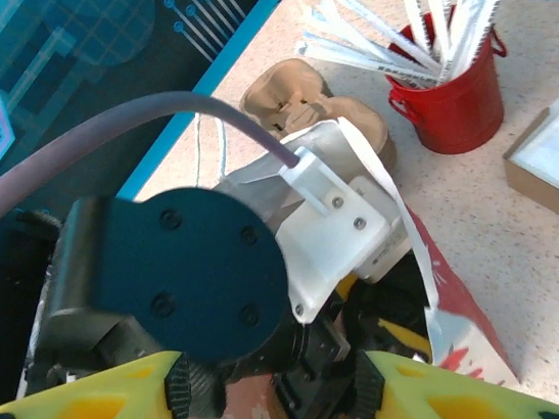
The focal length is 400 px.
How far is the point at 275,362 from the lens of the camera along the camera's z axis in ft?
0.67

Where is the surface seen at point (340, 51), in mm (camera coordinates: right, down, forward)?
(55, -143, 368)

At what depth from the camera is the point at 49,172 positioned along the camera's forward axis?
0.317 feet

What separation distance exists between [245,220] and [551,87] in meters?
0.43

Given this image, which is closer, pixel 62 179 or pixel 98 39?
pixel 98 39

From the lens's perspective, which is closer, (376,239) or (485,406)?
(485,406)

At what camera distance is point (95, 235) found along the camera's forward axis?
0.359 ft

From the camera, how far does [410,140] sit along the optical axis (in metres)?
0.48

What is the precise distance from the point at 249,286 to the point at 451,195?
359mm

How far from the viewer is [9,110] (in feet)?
2.06

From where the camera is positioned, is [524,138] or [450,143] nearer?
[524,138]

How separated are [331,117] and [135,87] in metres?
0.45

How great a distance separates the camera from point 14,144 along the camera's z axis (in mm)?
651

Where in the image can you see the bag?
[469,345]

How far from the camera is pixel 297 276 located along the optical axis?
204mm

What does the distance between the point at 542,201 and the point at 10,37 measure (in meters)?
0.72

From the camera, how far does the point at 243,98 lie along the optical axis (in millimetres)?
521

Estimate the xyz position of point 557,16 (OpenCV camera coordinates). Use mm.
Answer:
(303, -210, 449)
